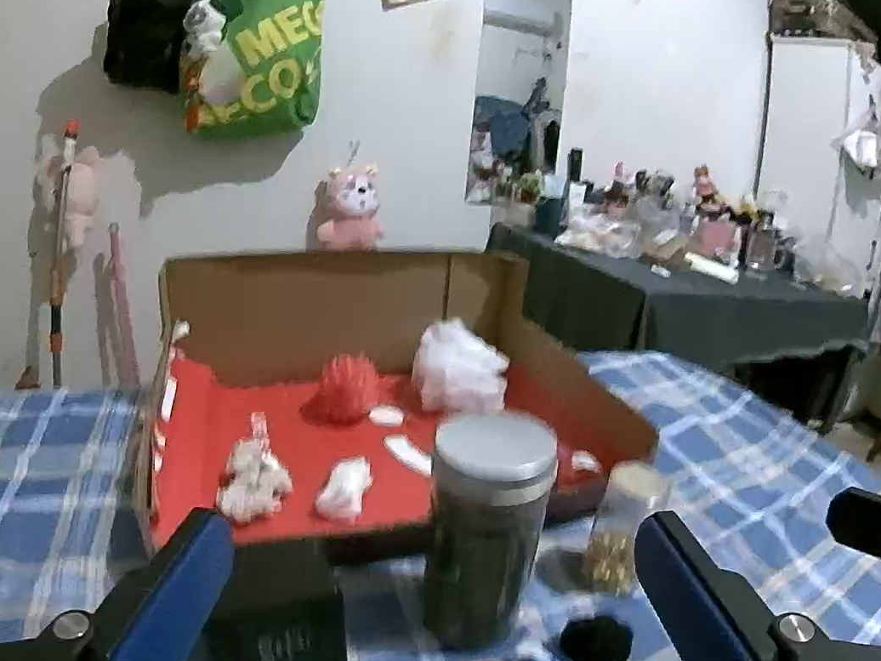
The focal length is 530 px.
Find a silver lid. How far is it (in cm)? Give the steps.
Pixel: (496, 445)
Edge pixels: (435, 447), (556, 447)
Apparent span = 556 − 435 = 121 px
Real span ≈ 5.5 cm
Distance from the camera = focal length × real span ÷ apparent span = 530 × 5.5 ÷ 121 = 24.1 cm
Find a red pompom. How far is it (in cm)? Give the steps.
Pixel: (342, 387)
Edge pixels: (347, 355), (347, 423)
Apparent span = 423 − 355 = 68 px
Real span ≈ 6.0 cm
Distance from the camera = focal length × real span ÷ apparent span = 530 × 6.0 ÷ 68 = 46.8 cm
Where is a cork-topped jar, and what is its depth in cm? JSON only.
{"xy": [611, 547], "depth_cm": 30.0}
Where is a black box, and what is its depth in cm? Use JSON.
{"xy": [277, 627], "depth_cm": 21.0}
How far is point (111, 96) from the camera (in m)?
1.002
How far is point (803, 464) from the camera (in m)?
0.445
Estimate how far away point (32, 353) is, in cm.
115.8
